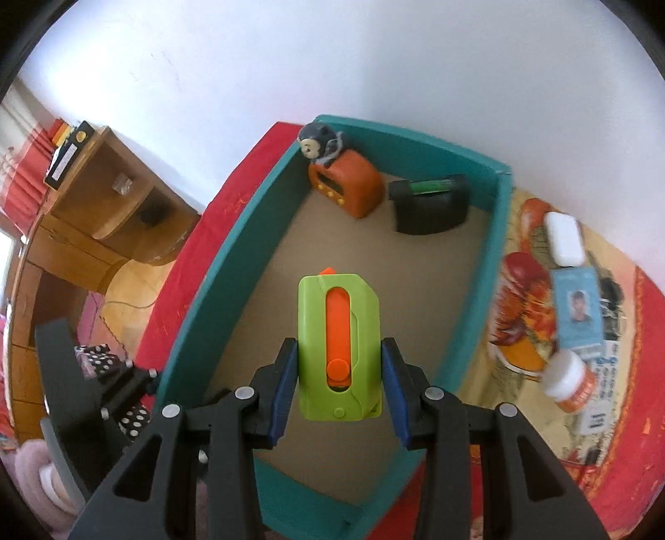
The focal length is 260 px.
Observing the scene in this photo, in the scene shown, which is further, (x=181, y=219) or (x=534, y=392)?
(x=181, y=219)

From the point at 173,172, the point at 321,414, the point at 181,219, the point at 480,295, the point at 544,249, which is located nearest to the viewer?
the point at 321,414

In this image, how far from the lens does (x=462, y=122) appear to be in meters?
0.186

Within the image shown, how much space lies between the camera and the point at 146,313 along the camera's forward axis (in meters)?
1.178

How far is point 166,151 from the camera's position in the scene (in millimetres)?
555

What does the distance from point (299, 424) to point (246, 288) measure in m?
0.120

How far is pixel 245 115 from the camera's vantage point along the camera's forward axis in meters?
0.307

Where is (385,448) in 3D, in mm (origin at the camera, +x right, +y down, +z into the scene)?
(35, 122, 155)

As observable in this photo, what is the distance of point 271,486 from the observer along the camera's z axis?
147 millimetres

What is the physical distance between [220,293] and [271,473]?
0.154m

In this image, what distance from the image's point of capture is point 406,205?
17.3 cm

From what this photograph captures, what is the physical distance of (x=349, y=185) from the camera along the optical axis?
0.598 feet

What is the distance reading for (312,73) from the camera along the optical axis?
0.203 meters

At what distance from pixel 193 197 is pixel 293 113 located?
0.824 m

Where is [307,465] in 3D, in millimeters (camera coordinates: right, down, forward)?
(-23, 144, 160)

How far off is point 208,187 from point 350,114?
616mm

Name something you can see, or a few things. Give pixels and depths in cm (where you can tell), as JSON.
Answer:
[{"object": "teal tray", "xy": [230, 294], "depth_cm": 19.4}, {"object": "black holder", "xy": [430, 206], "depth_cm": 17.2}, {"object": "white-capped orange bottle", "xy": [567, 380]}, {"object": "orange timer", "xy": [347, 189], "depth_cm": 18.7}, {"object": "white case", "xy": [563, 239]}, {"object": "ID card", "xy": [578, 314]}]

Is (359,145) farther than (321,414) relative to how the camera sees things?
Yes
